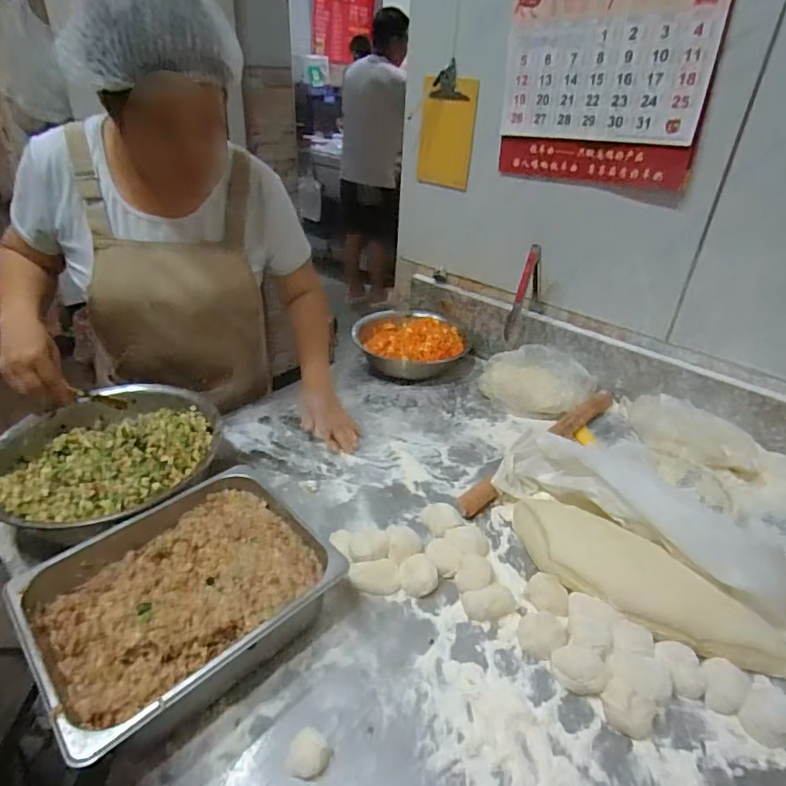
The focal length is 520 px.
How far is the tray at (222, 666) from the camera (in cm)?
66.3
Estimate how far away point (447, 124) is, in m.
1.125
